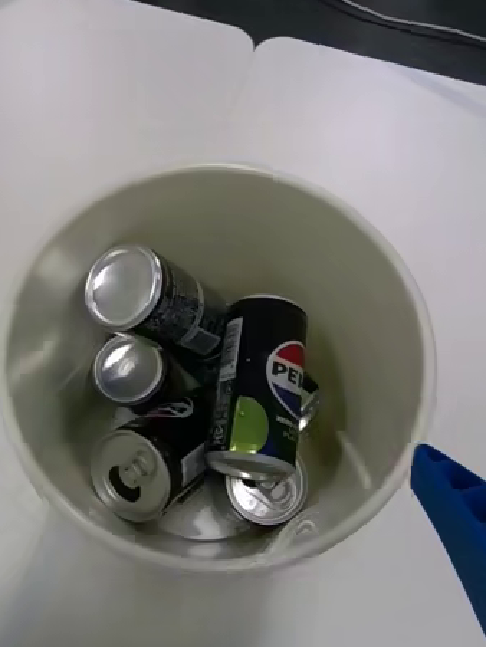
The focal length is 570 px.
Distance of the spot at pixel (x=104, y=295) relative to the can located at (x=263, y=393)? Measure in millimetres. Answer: 106 mm
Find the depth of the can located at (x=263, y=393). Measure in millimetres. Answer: 324 mm
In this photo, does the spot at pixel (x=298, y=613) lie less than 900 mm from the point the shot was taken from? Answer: yep
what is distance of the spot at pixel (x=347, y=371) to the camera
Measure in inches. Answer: 14.2 in
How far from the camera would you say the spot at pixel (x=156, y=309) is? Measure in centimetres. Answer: 31.0 cm
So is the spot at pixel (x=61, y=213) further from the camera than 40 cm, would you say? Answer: yep
